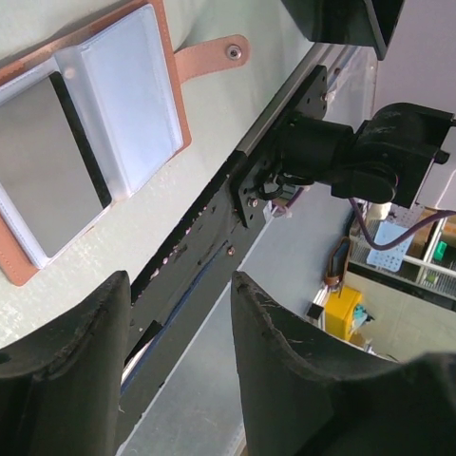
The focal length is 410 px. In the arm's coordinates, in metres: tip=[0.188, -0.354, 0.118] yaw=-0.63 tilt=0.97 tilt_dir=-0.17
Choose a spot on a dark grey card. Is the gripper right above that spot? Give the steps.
Dark grey card: pixel (30, 171)
Spot straight below the gripper: (19, 206)
Offset right in the picture ≈ 0.009 m
Offset up in the picture ≈ 0.016 m
Picture right, in the arm's axes = (cos(yaw), sin(yaw)) = (cos(-0.63), sin(-0.63)) = (0.808, -0.589)
Picture up, in the arm's axes = (-sin(yaw), cos(yaw)) = (0.589, 0.808)
Move = offset right · picture right + offset up · picture up = 0.009 · (0.808, -0.589) + 0.016 · (0.589, 0.808) = (0.017, 0.008) m
New position = tip + move = (0.188, -0.354) + (0.017, 0.008) = (0.205, -0.346) m
Distance to move = √(0.017² + 0.008²) = 0.019 m
Lined up (within 0.02 m)? 0.019 < 0.02, so yes
